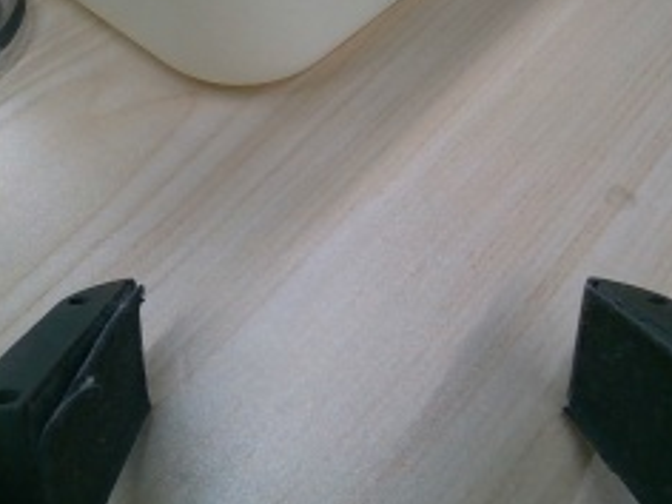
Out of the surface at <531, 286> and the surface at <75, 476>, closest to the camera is the surface at <75, 476>.
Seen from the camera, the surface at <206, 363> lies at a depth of 4.2 inches.
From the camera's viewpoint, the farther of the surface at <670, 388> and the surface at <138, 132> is the surface at <138, 132>.
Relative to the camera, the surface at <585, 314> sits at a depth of 3.4 inches.
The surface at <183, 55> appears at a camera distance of 5.4 inches.
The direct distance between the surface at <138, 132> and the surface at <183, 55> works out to 0.8 inches.
